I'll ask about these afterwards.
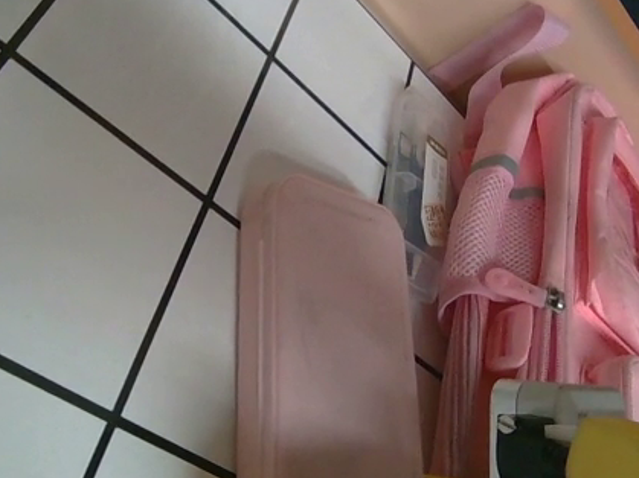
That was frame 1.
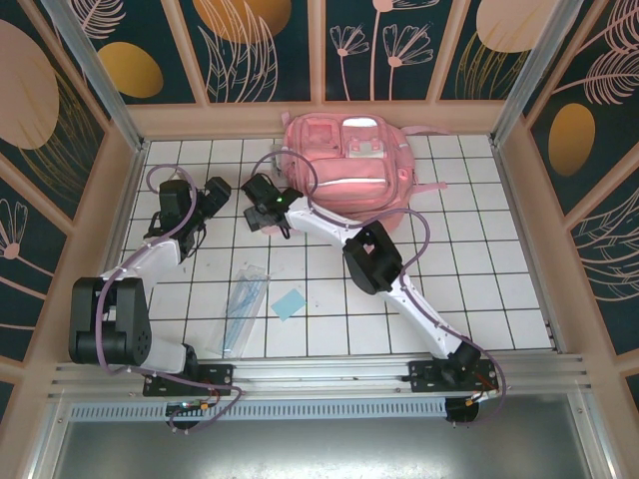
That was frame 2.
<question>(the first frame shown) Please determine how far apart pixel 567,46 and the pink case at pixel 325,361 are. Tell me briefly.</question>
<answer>About 30.4 centimetres, straight-line.</answer>
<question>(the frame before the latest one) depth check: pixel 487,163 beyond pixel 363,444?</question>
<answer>Yes.</answer>
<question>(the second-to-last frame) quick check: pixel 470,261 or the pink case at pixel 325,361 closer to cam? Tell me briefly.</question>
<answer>Looks like the pink case at pixel 325,361.</answer>
